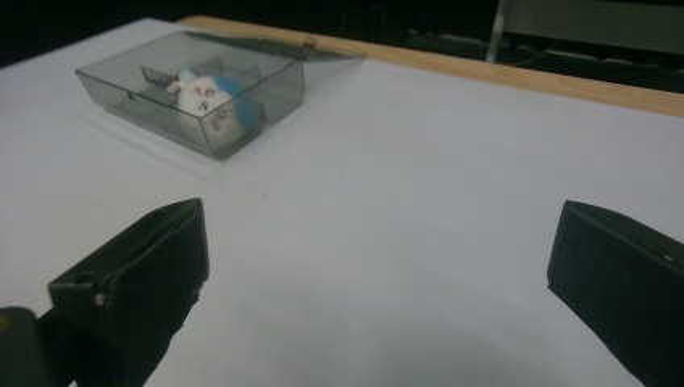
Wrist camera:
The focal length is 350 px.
**Question:** Quick check: how far is pixel (x=284, y=120) from pixel (x=478, y=168), in centimeters? Roughly is fine. Digits only.
**Answer:** 18

**Question:** How far is the box located at (x=266, y=84) from me, looking through this camera, in centimeters? Roughly is fine. Digits only.
**Answer:** 30

**Question:** What's the camera's distance to the toy, in centimeters? Roughly is fine. Digits only.
**Answer:** 29

